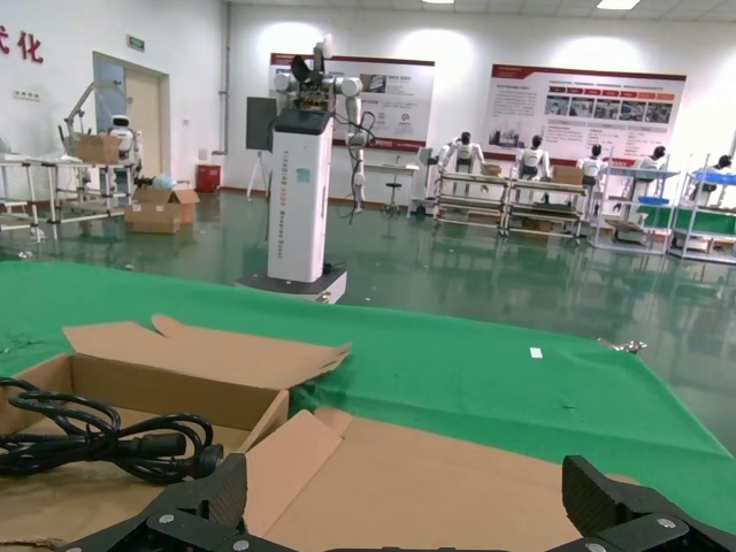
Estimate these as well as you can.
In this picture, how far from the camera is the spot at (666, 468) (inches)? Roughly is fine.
18 inches.

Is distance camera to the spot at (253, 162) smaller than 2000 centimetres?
Yes.

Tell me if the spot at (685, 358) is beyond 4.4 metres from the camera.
No.

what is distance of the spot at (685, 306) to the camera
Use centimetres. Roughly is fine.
365 centimetres.

